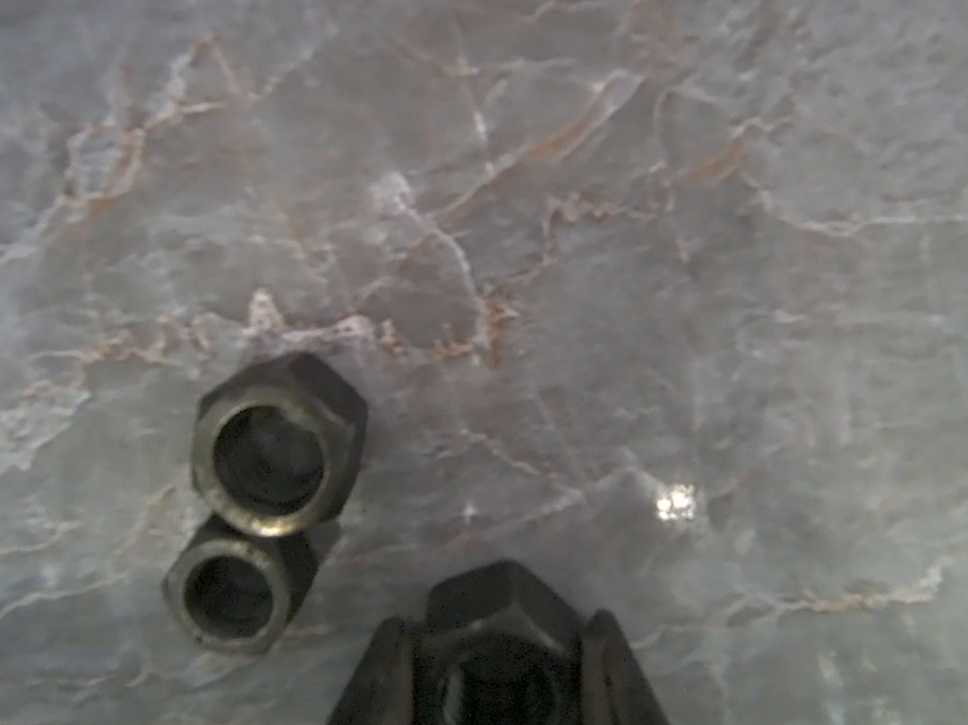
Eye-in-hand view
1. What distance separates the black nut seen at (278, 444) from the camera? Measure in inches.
Approx. 3.4 in
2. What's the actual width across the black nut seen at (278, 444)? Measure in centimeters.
Approx. 2.1 cm
